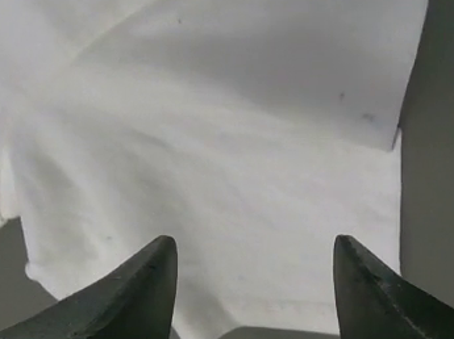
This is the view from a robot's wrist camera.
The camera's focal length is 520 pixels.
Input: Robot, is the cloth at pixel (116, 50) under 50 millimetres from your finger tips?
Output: No.
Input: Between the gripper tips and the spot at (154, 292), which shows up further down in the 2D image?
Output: The spot at (154, 292).
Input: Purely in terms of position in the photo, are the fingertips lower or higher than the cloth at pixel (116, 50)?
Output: Lower.
